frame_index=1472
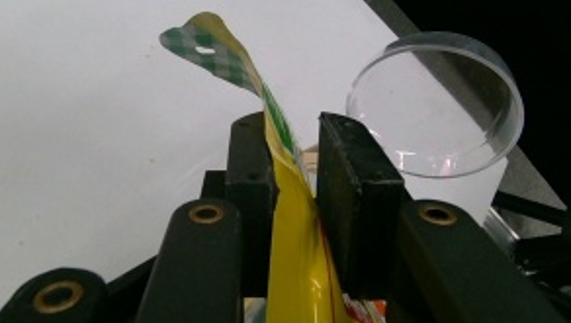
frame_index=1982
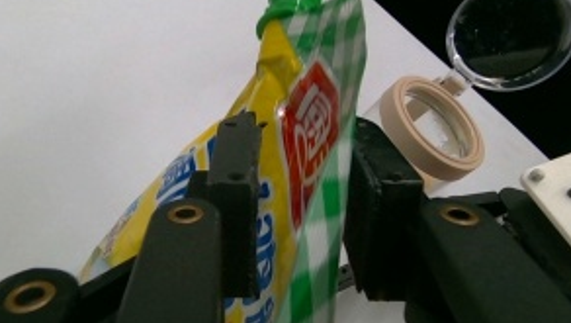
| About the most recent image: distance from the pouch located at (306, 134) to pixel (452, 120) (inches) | 10.2 |
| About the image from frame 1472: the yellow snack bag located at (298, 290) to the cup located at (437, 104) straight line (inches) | 6.5 |
